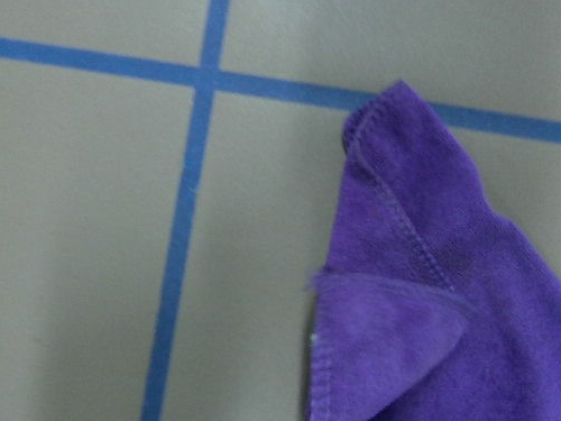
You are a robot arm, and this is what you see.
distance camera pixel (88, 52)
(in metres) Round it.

Around 0.25 metres.

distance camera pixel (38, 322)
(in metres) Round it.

Around 0.25 metres.

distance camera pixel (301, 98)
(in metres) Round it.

Around 0.25 metres.

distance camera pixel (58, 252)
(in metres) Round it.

Around 0.25 metres.

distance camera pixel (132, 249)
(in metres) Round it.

Around 0.25 metres.

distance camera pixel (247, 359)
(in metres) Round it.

Around 0.25 metres.

